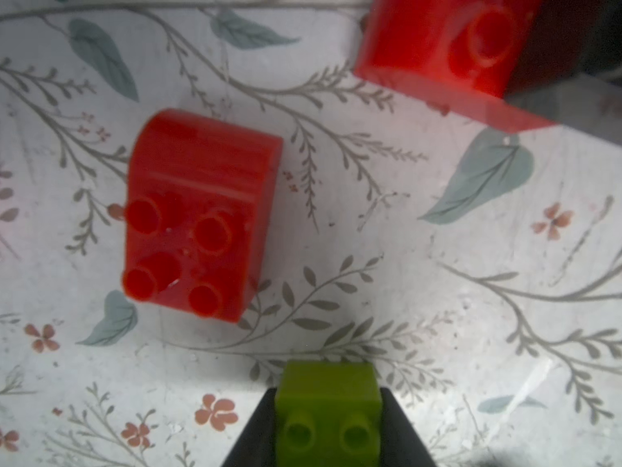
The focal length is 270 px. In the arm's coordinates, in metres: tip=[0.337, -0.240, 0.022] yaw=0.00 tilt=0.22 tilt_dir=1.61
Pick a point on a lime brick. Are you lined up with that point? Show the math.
Lime brick: at (328, 425)
Where the gripper would land: (326, 400)
Error right in the image: about 0.001 m
Error up in the image: about 0.007 m, ignoring height (the point only appears below the landing spot because of the viewpoint)
Image right, in the arm's axes = (cos(yaw), sin(yaw)) = (cos(0.00), sin(0.00)) = (1.000, 0.000)
Image up, in the arm's axes = (-sin(yaw), cos(yaw)) = (0.000, 1.000)
Move = error right * image right + error up * image up = 0.001 * (1.000, 0.000) + 0.007 * (0.000, 1.000) = (0.001, 0.007) m
New position = tip + move = (0.337, -0.240) + (0.001, 0.007) = (0.338, -0.233) m
Length of the move = sqrt(0.001^2 + 0.007^2) = 0.007 m
Lined up (within 0.02 m)? 0.007 < 0.02, so yes
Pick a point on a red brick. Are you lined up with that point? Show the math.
Red brick: at (196, 212)
Where the gripper would land: (326, 400)
Error right in the image: about -0.031 m
Error up in the image: about 0.063 m
Image right, in the arm's axes = (cos(yaw), sin(yaw)) = (cos(0.00), sin(0.00)) = (1.000, 0.000)
Image up, in the arm's axes = (-sin(yaw), cos(yaw)) = (0.000, 1.000)
Move = error right * image right + error up * image up = -0.031 * (1.000, 0.000) + 0.063 * (0.000, 1.000) = (-0.031, 0.063) m
New position = tip + move = (0.337, -0.240) + (-0.031, 0.063) = (0.306, -0.177) m
Length of the move = sqrt((-0.031)^2 + 0.063^2) = 0.070 m
Lined up (within 0.02 m)? 0.070 >= 0.02, so no
